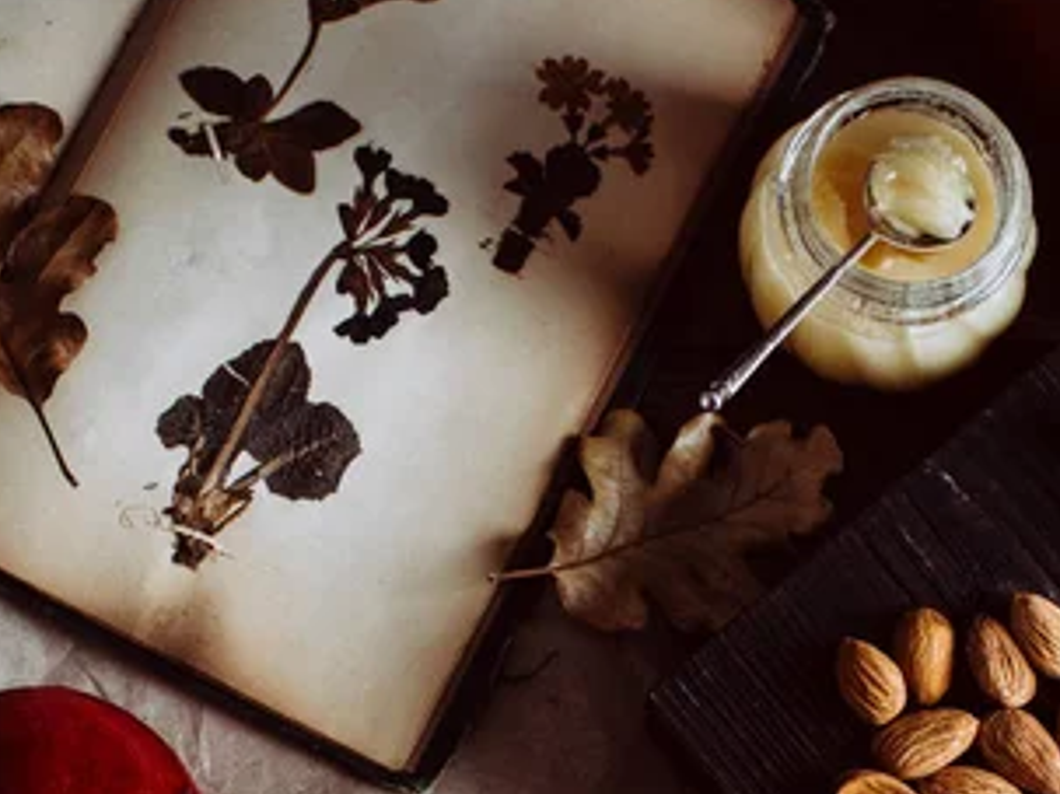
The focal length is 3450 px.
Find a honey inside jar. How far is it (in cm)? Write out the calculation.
Location: (918, 201)
Endpoints: (841, 379), (942, 82)
Apparent size = √((942 − 841)² + (379 − 82)²) = 314 px
Physical size ≈ 6.9 cm
Distance from the camera = focal length × physical size ÷ apparent size = 3450 × 6.9 ÷ 314 = 75.8 cm
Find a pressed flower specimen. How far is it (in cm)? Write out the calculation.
Location: (278, 372)
Endpoints: (176, 561), (428, 183)
Apparent size = √((428 − 176)² + (561 − 183)²) = 454 px
Physical size ≈ 10.4 cm
Distance from the camera = focal length × physical size ÷ apparent size = 3450 × 10.4 ÷ 454 = 79.0 cm
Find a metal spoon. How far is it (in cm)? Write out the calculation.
Location: (848, 260)
Endpoints: (701, 407), (953, 162)
Apparent size = √((953 − 701)² + (407 − 162)²) = 351 px
Physical size ≈ 7.6 cm
Distance from the camera = focal length × physical size ÷ apparent size = 3450 × 7.6 ÷ 351 = 74.7 cm
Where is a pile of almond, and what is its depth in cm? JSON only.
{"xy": [1044, 771], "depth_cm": 76.0}
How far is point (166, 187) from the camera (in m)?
0.789
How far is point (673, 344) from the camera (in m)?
0.801
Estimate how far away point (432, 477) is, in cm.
78.8
